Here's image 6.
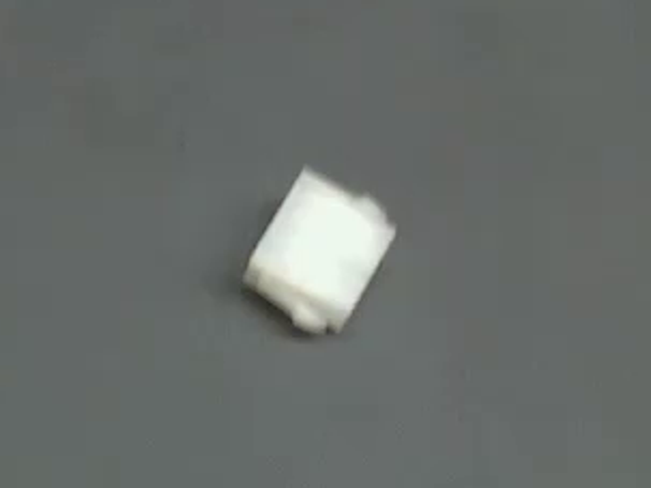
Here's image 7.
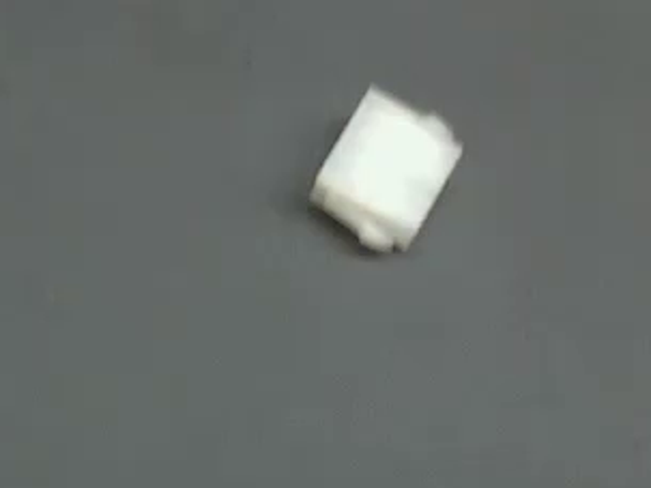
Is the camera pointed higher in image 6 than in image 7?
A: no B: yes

B

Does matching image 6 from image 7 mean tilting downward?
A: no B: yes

A

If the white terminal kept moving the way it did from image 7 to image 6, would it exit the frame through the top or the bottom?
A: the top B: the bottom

B

